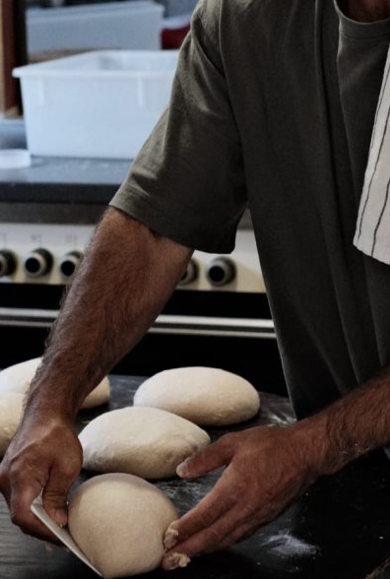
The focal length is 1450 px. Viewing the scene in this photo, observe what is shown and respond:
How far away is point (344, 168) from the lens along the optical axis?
170 centimetres

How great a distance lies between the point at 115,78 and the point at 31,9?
0.60 meters

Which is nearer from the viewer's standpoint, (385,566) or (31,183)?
(385,566)

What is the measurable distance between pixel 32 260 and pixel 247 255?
1.37ft

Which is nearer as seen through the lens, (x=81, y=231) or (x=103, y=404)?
(x=103, y=404)

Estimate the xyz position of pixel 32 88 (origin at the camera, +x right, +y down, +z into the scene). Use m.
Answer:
(-0.34, -0.43, 3.03)

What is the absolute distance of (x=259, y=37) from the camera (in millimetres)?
1734

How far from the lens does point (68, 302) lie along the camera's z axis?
176cm

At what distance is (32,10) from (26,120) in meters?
0.50

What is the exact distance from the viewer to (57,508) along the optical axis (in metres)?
1.47

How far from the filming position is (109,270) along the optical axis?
177 cm

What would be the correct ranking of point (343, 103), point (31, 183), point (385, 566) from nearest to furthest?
point (385, 566), point (343, 103), point (31, 183)

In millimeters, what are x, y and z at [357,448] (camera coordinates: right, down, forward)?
(167, 164, 1528)

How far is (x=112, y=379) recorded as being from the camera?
6.47 feet

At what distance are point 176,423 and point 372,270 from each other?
28 cm

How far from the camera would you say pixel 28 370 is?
1.93 m

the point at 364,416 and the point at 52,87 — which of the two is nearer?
the point at 364,416

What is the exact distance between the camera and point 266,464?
1.45m

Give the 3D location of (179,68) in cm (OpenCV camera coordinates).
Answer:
(-2, -28, 184)

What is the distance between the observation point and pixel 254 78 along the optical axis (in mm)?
1737

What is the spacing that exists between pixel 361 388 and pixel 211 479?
0.21 meters

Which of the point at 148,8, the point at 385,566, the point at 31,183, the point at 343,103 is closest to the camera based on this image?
the point at 385,566

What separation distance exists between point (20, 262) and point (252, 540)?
1.48 metres
